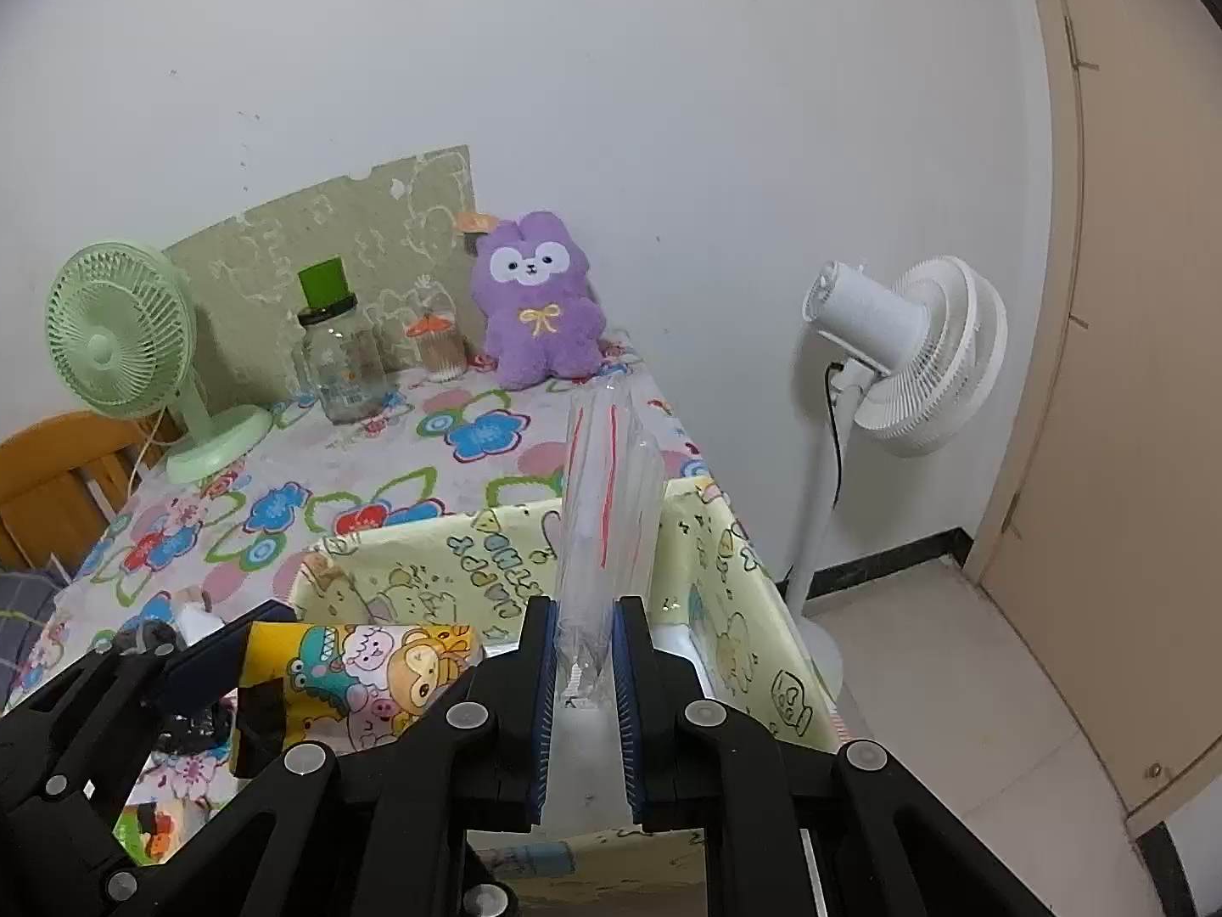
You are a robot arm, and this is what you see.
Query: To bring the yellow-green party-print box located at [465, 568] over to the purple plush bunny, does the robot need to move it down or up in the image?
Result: Up.
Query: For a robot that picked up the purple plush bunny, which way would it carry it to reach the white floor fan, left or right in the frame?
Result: Right.
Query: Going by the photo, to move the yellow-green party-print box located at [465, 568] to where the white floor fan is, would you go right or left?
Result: Right.
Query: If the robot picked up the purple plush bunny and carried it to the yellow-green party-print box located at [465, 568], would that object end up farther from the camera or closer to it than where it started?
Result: Closer.
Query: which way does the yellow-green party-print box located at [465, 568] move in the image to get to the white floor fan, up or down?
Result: Up.
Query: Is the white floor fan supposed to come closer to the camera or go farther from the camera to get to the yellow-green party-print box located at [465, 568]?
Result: Closer.
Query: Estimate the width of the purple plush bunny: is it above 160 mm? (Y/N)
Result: N.
